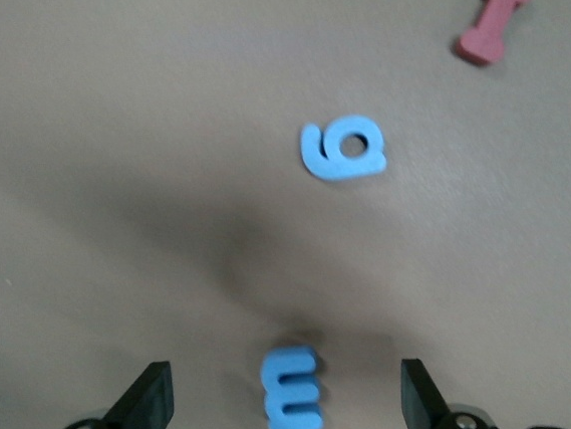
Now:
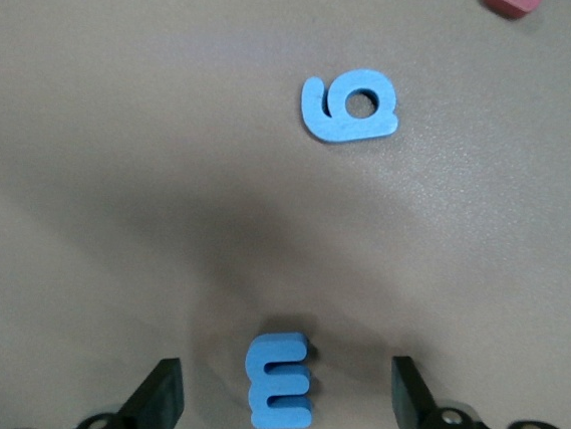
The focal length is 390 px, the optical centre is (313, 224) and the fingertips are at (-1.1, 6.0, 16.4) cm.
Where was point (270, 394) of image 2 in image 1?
[284, 402]
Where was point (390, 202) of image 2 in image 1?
[383, 227]
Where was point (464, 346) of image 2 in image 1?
[456, 350]
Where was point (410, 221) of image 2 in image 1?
[401, 243]
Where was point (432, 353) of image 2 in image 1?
[428, 357]
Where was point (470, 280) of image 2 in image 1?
[456, 293]
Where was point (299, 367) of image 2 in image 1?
[309, 377]
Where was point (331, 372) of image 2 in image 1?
[338, 379]
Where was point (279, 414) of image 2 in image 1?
[293, 421]
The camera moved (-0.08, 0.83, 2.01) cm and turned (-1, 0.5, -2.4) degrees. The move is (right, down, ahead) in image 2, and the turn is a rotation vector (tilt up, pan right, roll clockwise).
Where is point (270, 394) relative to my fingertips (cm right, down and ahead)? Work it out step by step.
Same point in image 1: (284, 402)
Lens distortion: small
Without the rotation = (284, 402) rotated by (1, -0.5, 2.4) degrees = (274, 393)
Parallax in x = 274 - 270 = 4 px, too small to triangulate
Depth: about 14.6 cm
Right of the camera = (x - centre x) * depth / focal length = (270 - 313) * 14.6 / 390 = -1.6 cm
Down from the camera = (y - centre y) * depth / focal length = (394 - 224) * 14.6 / 390 = 6.4 cm
Offset = (right, down, depth) - fingertips = (-1.6, 6.4, 14.6) - (-1.1, 6.0, 16.4) = (-0.5, 0.4, -1.8) cm
Between the fingers? yes
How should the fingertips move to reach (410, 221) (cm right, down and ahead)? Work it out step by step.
Same point in image 1: (401, 243)
Lens distortion: small
Without the rotation = (401, 243) rotated by (1, -0.5, 2.4) degrees = (397, 240)
Parallax in y = 240 - 221 = 19 px
Pixels from centre = 240 - 224 = 16 px
Depth = (focal length * move down - pixels from centre * move ahead) / parallax = (390 * 0.83 - 16 * 2.01) / 19 = (323.7 - 32.16) / 19 = 291.54 / 19 = 15.3 cm
Right of the camera = (x - centre x) * depth / focal length = (410 - 313) * 15.3 / 390 = 3.8 cm
Down from the camera = (y - centre y) * depth / focal length = (221 - 224) * 15.3 / 390 = -0.1 cm
Offset = (right, down, depth) - fingertips = (3.8, -0.1, 15.3) - (-1.1, 6.0, 16.4) = (4.9, -6.1, -1.1) cm
Between the fingers? no
